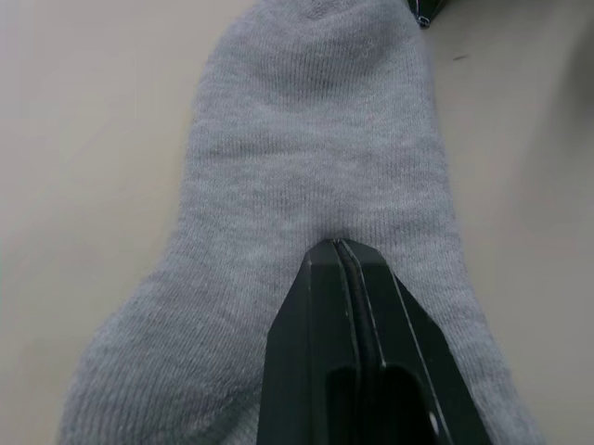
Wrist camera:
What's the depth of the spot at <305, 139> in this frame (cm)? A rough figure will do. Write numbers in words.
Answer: Eleven centimetres
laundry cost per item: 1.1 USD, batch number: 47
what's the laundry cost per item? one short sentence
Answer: The laundry cost per item is 1.1 USD.
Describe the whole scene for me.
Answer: A piece of grey ribbed fabric lies on a plain, pale beige surface. A black gripper part reaches in from the bottom over the fabric, and another dark part is just visible at the top edge. The image is a bit blurry, with a darker shadowed area toward the upper right.
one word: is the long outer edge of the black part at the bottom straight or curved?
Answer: Straight
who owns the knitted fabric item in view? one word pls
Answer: Unknown
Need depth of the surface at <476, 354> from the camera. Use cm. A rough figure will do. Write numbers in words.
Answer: Seven centimetres
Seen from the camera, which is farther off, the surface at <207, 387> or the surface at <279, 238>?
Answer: The surface at <279, 238>
